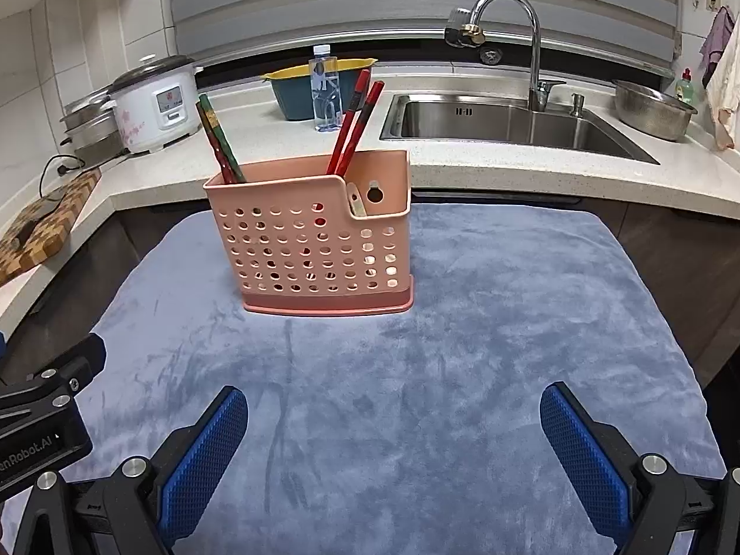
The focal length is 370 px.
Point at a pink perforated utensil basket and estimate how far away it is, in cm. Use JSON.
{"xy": [299, 252], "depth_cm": 31.7}
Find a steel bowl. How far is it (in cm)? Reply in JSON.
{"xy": [651, 112], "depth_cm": 68.9}
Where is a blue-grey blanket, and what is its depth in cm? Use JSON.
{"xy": [393, 504], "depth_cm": 21.4}
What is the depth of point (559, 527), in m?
0.187
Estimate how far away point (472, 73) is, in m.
0.905
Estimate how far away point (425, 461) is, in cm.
23.6
